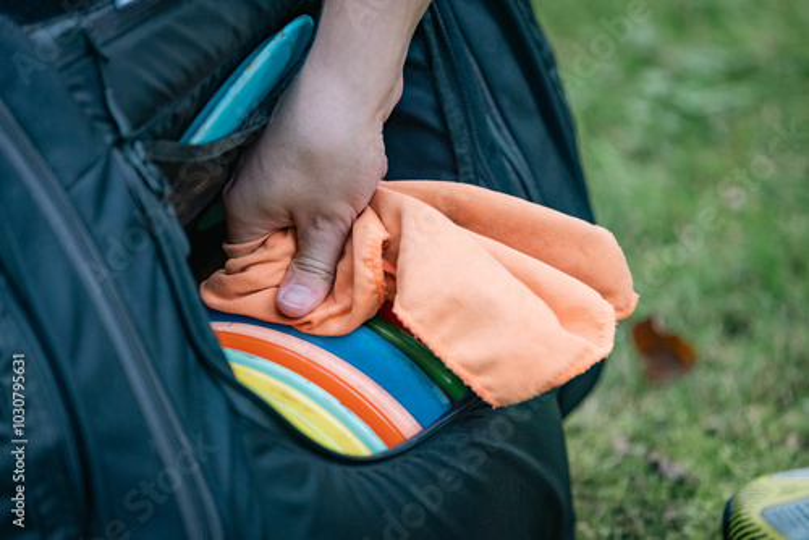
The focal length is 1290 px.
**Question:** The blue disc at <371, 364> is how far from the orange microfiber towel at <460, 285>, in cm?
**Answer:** 7.4

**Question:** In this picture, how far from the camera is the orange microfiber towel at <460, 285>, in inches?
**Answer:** 25.0

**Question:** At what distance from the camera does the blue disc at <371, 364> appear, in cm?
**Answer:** 67.5

